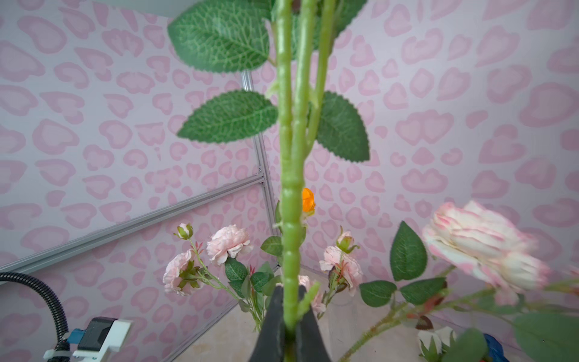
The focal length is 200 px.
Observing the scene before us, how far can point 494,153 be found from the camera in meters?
0.43

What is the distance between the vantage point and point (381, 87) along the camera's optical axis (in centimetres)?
54.5

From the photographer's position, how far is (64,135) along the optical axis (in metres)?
0.49

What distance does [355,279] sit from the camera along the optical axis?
0.32m

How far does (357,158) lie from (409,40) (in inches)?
22.58

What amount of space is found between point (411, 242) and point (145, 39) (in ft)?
2.65

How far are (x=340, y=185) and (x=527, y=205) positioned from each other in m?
0.42

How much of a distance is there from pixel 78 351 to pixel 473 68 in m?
0.78

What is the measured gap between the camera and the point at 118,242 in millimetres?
569

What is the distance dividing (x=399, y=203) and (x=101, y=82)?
2.850 ft

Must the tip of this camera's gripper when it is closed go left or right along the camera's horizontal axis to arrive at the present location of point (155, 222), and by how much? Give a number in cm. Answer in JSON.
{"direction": "left", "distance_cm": 38.9}

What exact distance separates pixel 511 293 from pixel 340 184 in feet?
1.89

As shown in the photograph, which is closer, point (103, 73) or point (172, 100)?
point (103, 73)

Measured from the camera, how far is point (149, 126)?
612mm

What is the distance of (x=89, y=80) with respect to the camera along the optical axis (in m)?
0.52

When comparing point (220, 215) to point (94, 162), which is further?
point (220, 215)

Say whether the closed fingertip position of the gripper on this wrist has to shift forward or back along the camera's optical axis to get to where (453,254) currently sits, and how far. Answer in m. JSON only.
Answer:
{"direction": "forward", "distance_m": 0.048}

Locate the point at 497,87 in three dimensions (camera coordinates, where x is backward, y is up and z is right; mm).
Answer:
(-405, 178, 421)

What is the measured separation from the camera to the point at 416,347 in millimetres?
505

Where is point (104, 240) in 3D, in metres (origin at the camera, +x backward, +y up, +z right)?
(-0.516, -0.141, -0.466)

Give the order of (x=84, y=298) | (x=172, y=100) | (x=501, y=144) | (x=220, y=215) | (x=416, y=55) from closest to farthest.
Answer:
(x=501, y=144), (x=416, y=55), (x=84, y=298), (x=172, y=100), (x=220, y=215)

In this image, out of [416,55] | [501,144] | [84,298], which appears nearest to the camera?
[501,144]

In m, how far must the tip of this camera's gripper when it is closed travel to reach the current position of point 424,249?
0.14

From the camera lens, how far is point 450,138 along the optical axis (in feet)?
1.56

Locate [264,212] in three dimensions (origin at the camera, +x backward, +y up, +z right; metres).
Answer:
(-0.947, -0.133, -0.106)

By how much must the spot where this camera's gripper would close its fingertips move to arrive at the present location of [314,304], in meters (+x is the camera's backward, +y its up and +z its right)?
(-0.168, -0.098, 0.036)

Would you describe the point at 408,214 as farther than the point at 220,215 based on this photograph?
No
